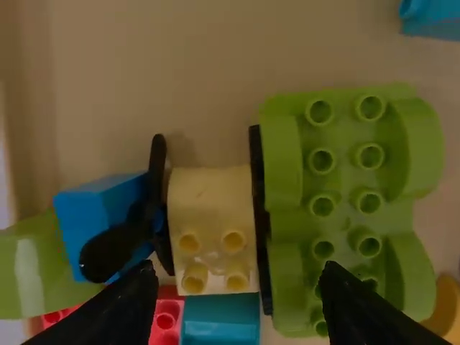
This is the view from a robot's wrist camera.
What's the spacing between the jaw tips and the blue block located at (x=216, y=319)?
3.1 centimeters.
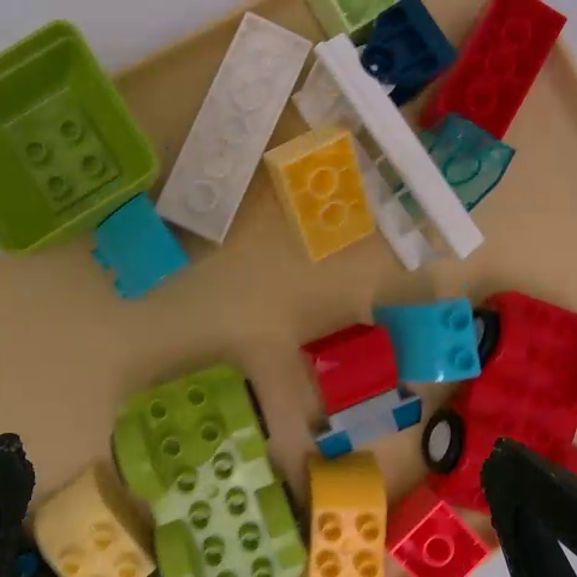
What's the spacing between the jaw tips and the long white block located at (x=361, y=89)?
14.4 centimeters.
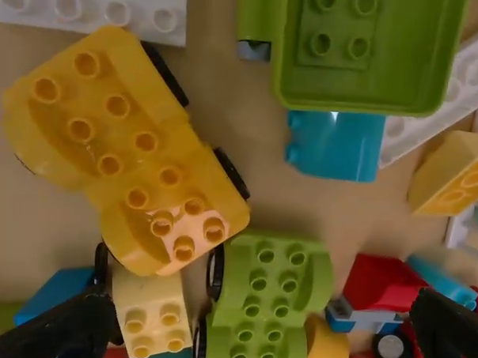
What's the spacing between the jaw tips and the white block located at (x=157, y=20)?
11.1 centimeters.
